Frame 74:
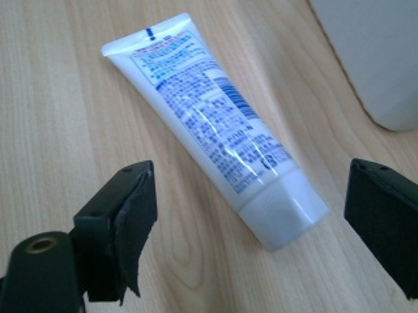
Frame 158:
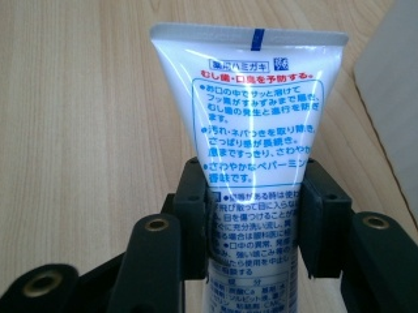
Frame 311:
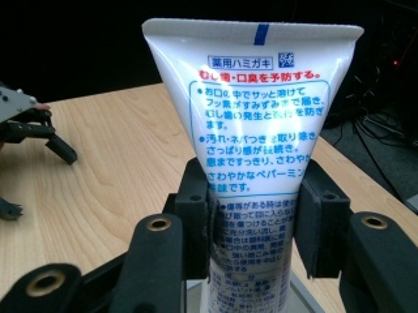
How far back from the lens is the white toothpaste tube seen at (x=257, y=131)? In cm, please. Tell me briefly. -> About 7.8 cm from the camera.
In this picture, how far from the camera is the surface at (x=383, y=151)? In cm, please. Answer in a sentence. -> It's roughly 156.6 cm from the lens.
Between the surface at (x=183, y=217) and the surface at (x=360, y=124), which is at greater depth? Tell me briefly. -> Farther: the surface at (x=360, y=124)
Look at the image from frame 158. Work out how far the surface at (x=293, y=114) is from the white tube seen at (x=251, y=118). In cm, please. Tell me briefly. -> Close to 1.2 cm.
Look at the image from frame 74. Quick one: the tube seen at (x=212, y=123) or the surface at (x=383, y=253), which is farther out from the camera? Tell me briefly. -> Probably the tube seen at (x=212, y=123).
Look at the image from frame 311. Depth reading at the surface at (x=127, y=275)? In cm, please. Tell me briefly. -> About 5.4 cm.
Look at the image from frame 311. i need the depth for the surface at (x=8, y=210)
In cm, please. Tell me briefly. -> Somewhere near 30.5 cm.
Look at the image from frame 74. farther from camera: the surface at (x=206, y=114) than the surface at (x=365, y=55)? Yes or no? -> no
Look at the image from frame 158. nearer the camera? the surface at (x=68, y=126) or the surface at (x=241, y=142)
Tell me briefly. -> the surface at (x=241, y=142)
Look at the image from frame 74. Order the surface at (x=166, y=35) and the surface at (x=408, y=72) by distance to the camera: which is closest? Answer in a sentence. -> I'd say the surface at (x=408, y=72).
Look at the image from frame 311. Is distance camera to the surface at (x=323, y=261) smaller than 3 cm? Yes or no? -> no
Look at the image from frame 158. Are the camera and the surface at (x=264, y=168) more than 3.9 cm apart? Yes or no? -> yes
